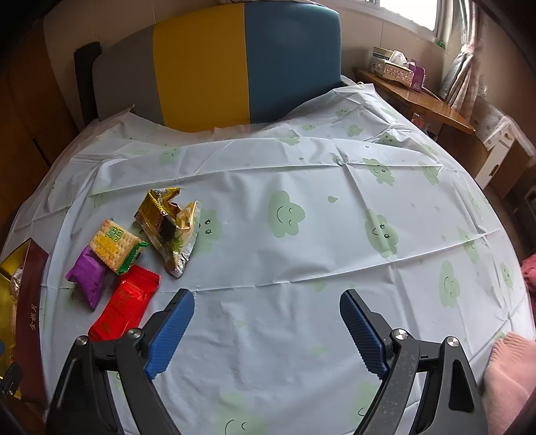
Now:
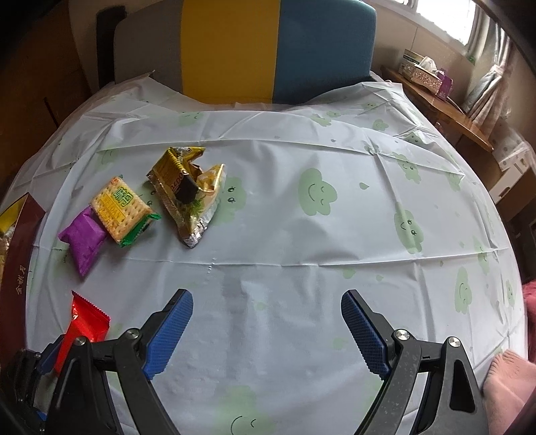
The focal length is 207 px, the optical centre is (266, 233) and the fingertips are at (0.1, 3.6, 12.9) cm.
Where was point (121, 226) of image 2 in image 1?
[116, 257]
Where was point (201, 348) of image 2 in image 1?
[194, 363]
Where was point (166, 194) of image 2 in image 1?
[152, 233]
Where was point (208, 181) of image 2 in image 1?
[184, 219]
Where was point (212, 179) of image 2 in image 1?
[187, 217]
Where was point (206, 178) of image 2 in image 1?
[183, 216]
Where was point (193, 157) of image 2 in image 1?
[171, 197]
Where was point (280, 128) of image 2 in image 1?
[250, 155]
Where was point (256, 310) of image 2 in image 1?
[237, 327]
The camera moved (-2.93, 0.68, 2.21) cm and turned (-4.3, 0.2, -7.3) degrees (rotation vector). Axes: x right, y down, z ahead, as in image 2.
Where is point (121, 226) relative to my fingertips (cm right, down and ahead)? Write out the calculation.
Match in image 1: (116, 257)
Lens distortion: too large to triangulate
Estimated depth ≈ 16.6 cm
Right of the camera ≈ -14.3 cm
Down from the camera ≈ -0.7 cm
From the fingertips = (right, down, depth) - fingertips = (-14.3, -0.7, 16.6) - (0.1, 3.6, 12.9) = (-14.4, -4.3, 3.7) cm
If I closed now, would that point be between the fingertips? no
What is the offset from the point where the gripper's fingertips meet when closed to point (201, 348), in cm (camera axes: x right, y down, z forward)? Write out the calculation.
Match in image 1: (194, 363)
Lens distortion: too large to triangulate
Estimated depth ≈ 14.1 cm
Right of the camera ≈ -5.2 cm
Down from the camera ≈ 9.2 cm
From the fingertips = (right, down, depth) - fingertips = (-5.2, 9.2, 14.1) - (0.1, 3.6, 12.9) = (-5.3, 5.6, 1.2) cm
If I closed now, would that point be between the fingertips? no
